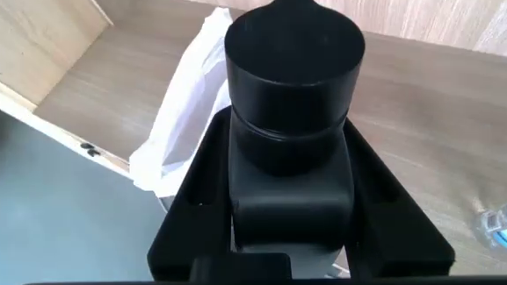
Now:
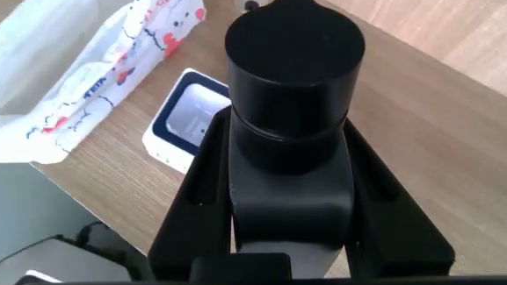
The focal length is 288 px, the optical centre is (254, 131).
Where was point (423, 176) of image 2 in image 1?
[482, 142]
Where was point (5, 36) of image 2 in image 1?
[163, 114]
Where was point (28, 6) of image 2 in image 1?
[170, 92]
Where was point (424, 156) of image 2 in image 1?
[478, 126]
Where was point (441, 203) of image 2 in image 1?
[505, 159]
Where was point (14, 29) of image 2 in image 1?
[166, 108]
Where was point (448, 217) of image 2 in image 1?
out of view
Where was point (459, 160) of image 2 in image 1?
out of view
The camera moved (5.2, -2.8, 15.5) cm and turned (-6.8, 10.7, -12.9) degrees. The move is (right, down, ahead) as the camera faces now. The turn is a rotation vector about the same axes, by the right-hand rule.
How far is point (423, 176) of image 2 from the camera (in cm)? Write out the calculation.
Same point in image 1: (482, 142)
Lens distortion: small
Without the rotation = (482, 142) rotated by (6.8, -10.7, 12.9) degrees = (401, 148)
Parallax in y = 148 − 176 = -28 px
Pixels from centre = 148 − 131 = 17 px
Depth = (focal length × move down − pixels from centre × move ahead) / parallax = (288 × (-2.8) − 17 × 15.5) / (-28) = (-806.4 − 263.5) / (-28) = -1069.9 / (-28) = 38.2 cm
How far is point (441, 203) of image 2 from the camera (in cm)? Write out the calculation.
Same point in image 1: (505, 159)
Lens distortion: small
Without the rotation = (505, 159) rotated by (6.8, -10.7, 12.9) degrees = (414, 166)
Parallax in y = 166 − 203 = -37 px
Pixels from centre = 166 − 131 = 35 px
Depth = (focal length × move down − pixels from centre × move ahead) / parallax = (288 × (-2.8) − 35 × 15.5) / (-37) = (-806.4 − 542.5) / (-37) = -1348.9 / (-37) = 36.5 cm
